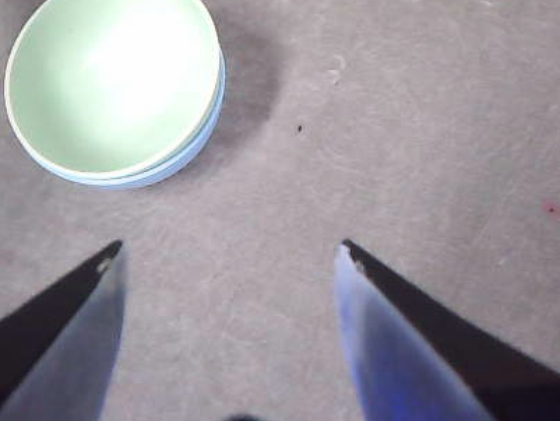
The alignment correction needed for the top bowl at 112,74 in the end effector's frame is 8 cm to the left and 5 cm down.
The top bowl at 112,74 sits 32 cm from the gripper's fingertips.
